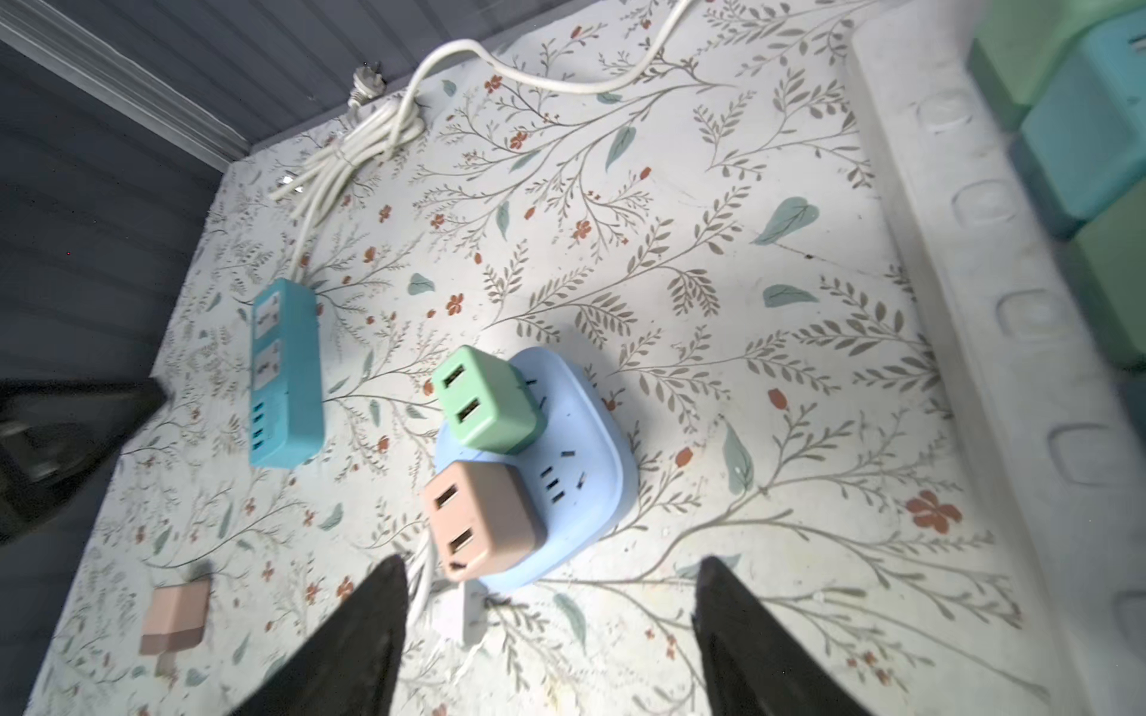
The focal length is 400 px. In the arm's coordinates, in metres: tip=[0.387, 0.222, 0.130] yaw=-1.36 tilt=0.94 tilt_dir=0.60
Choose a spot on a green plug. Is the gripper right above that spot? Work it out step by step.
Green plug: pixel (487, 404)
Going straight down, the gripper lands at: (661, 546)
Offset right in the picture ~ -0.052 m
Offset up in the picture ~ 0.055 m
Picture right, in the arm's axes = (cos(yaw), sin(yaw)) = (cos(-1.36), sin(-1.36)) = (0.209, -0.978)
Picture up, in the arm's axes = (-sin(yaw), cos(yaw)) = (0.978, 0.209)
Move = offset right * picture right + offset up * picture up = -0.052 * (0.209, -0.978) + 0.055 * (0.978, 0.209) = (0.043, 0.062) m
New position = tip + move = (0.387, 0.222) + (0.043, 0.062) = (0.430, 0.284) m
Length of the move = sqrt(0.043**2 + 0.062**2) = 0.075 m
Lined up (within 0.02 m)? 0.075 >= 0.02, so no
